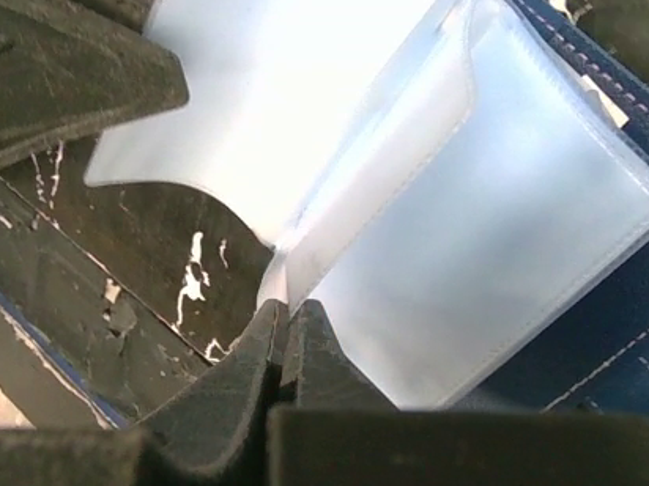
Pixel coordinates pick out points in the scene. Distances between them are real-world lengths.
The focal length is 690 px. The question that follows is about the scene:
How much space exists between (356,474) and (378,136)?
0.120 metres

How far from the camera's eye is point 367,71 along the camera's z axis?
149mm

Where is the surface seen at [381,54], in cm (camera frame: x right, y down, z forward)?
(1.2, -4.1, 14.6)

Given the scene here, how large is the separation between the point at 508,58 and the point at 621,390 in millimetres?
79

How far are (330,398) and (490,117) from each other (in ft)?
0.231

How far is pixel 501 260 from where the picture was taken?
0.140 meters

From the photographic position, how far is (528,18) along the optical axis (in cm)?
14.2

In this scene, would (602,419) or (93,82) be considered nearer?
(602,419)

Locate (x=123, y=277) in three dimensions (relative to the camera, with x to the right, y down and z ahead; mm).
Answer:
(-77, 13, 261)

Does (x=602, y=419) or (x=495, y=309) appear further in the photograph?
(x=495, y=309)

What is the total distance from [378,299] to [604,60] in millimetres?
70

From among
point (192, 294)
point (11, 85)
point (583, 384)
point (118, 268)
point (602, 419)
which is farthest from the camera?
point (118, 268)

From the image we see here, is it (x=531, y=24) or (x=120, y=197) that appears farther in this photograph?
(x=120, y=197)

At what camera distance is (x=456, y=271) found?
0.147 m

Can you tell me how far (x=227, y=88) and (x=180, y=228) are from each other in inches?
3.36

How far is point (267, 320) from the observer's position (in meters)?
0.128

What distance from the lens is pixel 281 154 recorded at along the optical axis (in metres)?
0.169

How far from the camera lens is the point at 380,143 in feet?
0.477

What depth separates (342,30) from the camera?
146mm

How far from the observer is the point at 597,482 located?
0.104 feet

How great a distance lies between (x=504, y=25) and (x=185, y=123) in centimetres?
8.2

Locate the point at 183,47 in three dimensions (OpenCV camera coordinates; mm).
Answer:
(-30, -42, 147)

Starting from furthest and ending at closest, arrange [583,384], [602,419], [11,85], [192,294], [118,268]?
[118,268] → [192,294] → [583,384] → [11,85] → [602,419]
